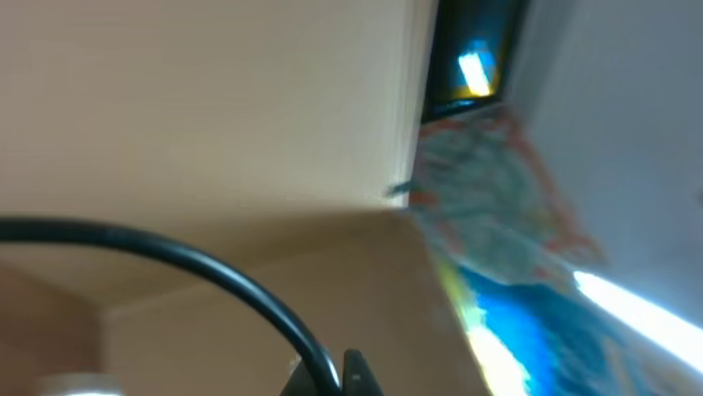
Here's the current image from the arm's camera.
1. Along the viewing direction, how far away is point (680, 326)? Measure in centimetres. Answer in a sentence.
It's about 193 centimetres away.
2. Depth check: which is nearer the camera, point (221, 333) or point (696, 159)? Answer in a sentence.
Point (221, 333) is closest.
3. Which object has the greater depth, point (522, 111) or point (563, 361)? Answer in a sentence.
It's point (522, 111).
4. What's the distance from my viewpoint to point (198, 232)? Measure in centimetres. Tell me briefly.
84 centimetres, roughly.
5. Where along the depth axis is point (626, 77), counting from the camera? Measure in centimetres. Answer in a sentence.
That's 203 centimetres.
